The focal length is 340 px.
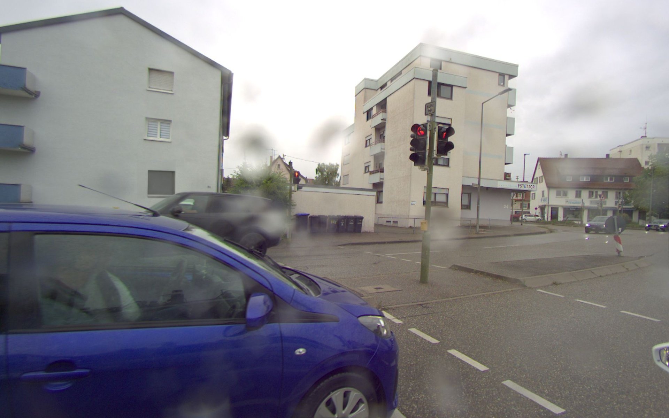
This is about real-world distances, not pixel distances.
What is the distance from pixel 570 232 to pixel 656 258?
8.10ft

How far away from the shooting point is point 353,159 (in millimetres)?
40356

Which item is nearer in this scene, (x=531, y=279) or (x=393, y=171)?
(x=531, y=279)

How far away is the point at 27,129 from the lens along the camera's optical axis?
16710mm

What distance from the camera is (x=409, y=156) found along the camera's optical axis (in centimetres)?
681

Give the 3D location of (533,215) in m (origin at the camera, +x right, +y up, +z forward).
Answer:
(37.94, -0.69, 66.37)

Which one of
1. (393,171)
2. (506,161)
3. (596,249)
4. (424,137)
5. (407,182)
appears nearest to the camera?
(424,137)

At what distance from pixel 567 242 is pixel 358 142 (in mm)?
28748

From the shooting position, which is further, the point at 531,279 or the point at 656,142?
the point at 656,142

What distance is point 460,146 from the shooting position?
29.7 metres

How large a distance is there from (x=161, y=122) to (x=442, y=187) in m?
21.5

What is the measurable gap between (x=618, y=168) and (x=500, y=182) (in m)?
51.7

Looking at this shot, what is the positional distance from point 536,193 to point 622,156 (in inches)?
669

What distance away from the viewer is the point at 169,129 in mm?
19099

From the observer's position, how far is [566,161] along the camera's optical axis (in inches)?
2718

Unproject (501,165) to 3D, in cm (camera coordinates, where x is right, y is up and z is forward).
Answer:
(1596, 426, 3330)

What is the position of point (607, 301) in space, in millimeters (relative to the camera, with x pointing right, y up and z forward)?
(8988, -2853, 11382)

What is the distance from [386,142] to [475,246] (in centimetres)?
1994

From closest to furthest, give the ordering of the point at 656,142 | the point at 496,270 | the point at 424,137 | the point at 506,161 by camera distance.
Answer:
1. the point at 424,137
2. the point at 496,270
3. the point at 506,161
4. the point at 656,142

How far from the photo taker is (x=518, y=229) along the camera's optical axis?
2360cm

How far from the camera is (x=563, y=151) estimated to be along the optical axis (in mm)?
70092

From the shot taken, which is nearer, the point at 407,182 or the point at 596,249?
the point at 596,249

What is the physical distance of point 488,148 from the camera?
108ft
